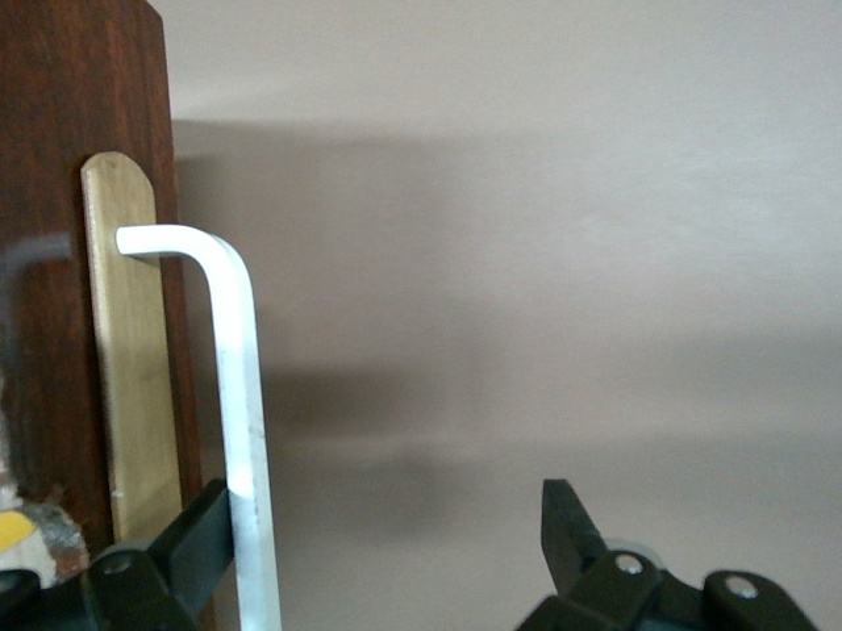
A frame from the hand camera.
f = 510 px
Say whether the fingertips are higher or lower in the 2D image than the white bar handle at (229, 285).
The fingertips are lower in the 2D image.
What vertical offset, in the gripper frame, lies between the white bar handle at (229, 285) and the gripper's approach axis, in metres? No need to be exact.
Move 0.07 meters up.
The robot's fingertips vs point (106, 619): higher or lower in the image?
The robot's fingertips are higher in the image.
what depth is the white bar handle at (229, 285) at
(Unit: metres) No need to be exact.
That's 0.14 meters.
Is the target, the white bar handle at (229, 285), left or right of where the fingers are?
The answer is left.
